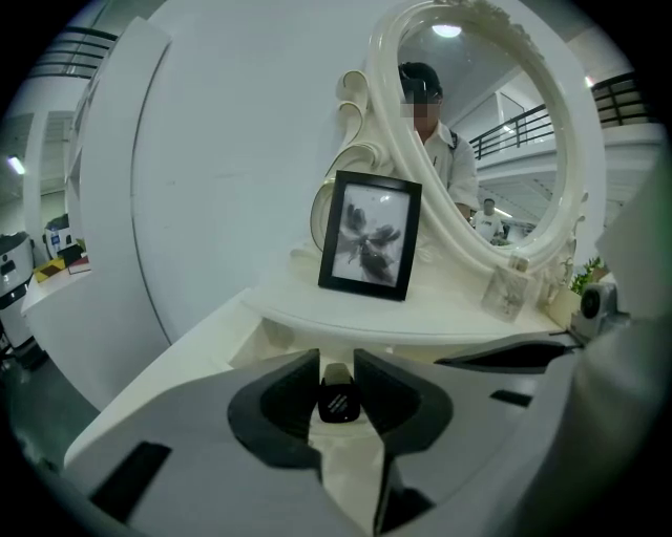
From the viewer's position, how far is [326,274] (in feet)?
0.66

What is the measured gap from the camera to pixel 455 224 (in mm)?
199

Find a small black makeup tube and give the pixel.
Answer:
(338,404)

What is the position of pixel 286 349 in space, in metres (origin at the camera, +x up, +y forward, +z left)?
(-0.106, 0.194, 0.067)

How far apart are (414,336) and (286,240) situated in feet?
0.88

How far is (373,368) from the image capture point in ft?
0.28

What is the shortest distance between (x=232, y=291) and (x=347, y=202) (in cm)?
35.9

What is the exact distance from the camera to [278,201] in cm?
28.2

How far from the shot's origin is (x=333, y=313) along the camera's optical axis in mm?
163

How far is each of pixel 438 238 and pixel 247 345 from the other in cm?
28.9

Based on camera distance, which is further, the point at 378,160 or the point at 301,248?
the point at 301,248

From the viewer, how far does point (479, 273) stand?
0.723 feet

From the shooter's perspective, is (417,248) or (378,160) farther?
(417,248)

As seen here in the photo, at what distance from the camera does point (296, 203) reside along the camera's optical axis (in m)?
0.27

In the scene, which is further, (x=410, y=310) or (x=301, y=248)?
(x=301, y=248)

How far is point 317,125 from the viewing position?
0.703 ft

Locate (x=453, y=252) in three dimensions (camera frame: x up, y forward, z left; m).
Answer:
(0.029, 0.218, -0.187)

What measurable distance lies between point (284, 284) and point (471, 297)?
12.68 inches
